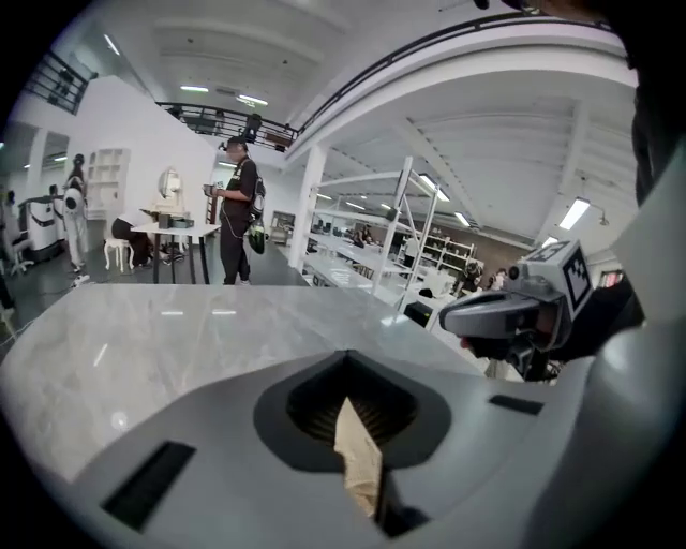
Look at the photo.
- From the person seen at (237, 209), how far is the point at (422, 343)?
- 1.76 meters
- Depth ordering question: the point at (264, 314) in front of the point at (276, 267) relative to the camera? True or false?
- true
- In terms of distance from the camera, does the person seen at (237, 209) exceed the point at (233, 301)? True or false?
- true
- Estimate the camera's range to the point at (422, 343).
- 0.44 meters
